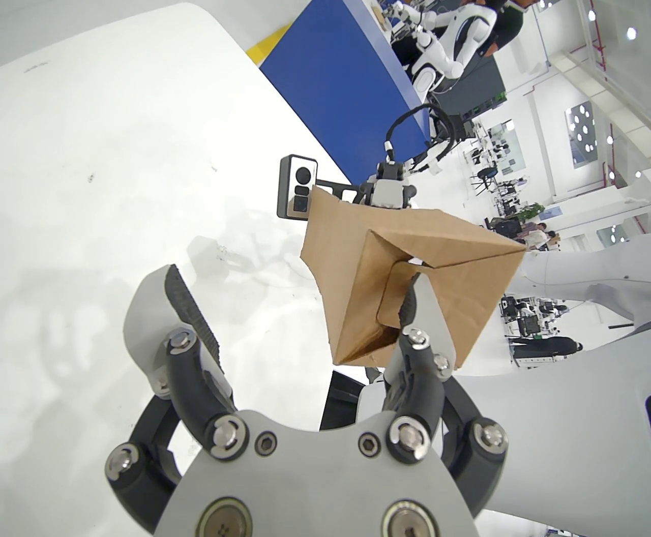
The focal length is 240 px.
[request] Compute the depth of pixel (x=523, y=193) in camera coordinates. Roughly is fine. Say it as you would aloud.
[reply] Five hundred fifty-five centimetres.
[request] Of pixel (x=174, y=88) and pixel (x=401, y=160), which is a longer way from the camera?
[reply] Pixel (x=401, y=160).
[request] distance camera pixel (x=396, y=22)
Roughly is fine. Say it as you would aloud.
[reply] One hundred eighty-nine centimetres.
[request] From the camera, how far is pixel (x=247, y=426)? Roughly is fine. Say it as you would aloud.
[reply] Six centimetres.
